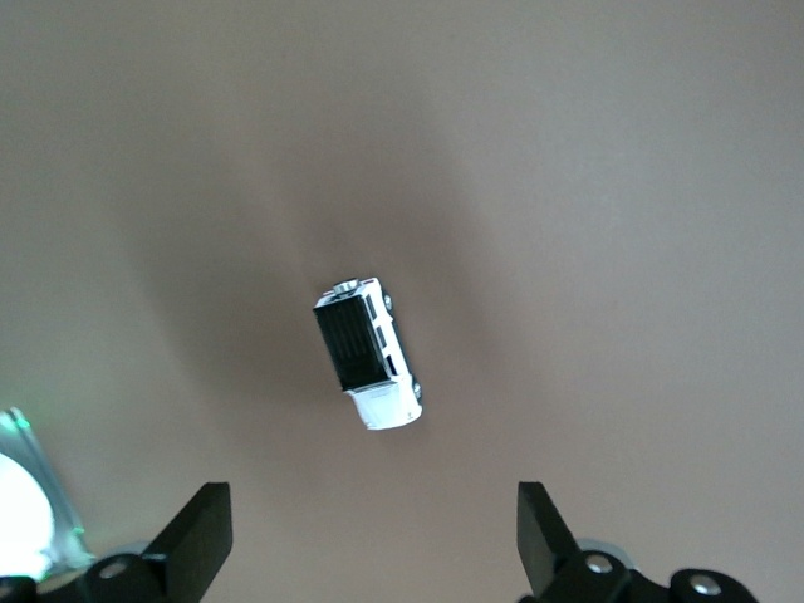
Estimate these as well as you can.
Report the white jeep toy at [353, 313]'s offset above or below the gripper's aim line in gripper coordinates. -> 4.0 cm up.
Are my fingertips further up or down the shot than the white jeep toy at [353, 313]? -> Down.
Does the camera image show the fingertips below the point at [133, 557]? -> Nope.
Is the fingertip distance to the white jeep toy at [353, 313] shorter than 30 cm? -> Yep.
